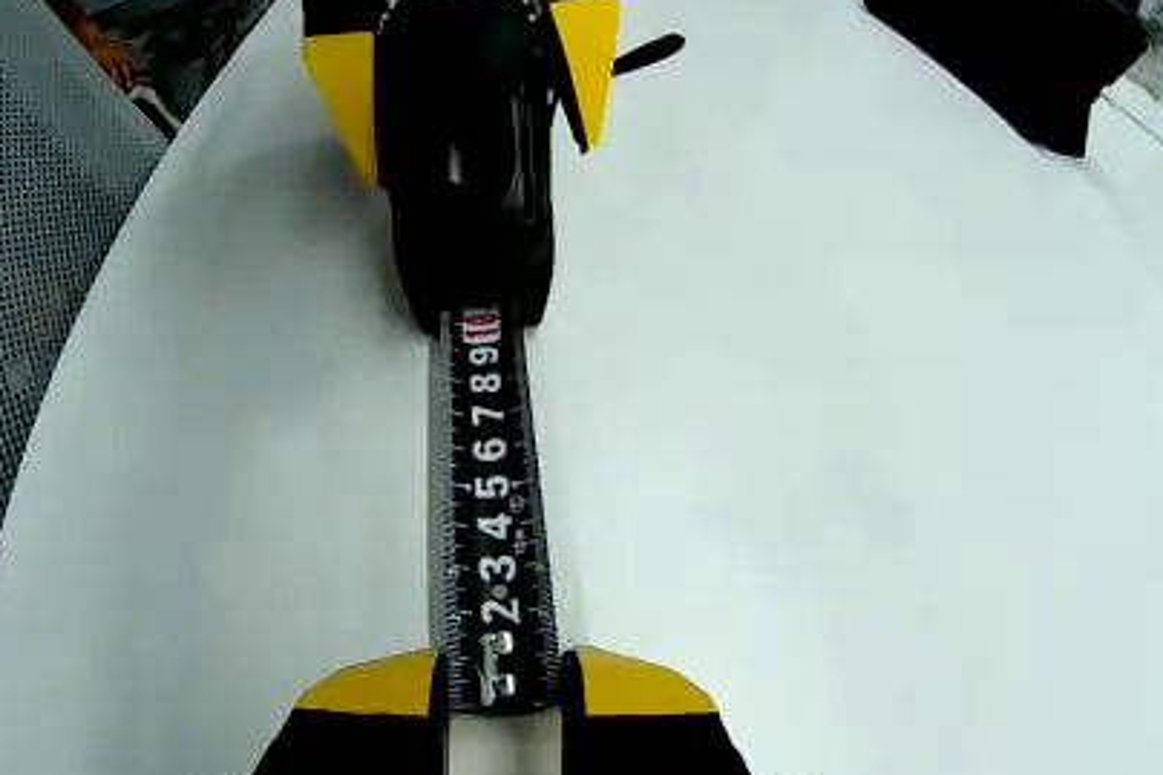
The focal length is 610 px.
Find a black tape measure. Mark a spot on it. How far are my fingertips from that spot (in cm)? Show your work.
Where the fingertips would meet: pixel (523, 629), depth ≈ 12.5 cm
Black tape measure: pixel (496, 563), depth ≈ 12.8 cm
Forward = object depth - fingertip depth = 12.8 - 12.5 = 0.3 cm
Right of the fingertips ≈ -0.6 cm
Down from the fingertips ≈ -1.5 cm
Total distance = √(forward² + right² + down²) = √(0.3² + (-0.6)² + (-1.5)²) = 1.6 cm
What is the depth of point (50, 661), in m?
0.119
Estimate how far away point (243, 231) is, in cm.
21.8
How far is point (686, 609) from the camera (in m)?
0.130
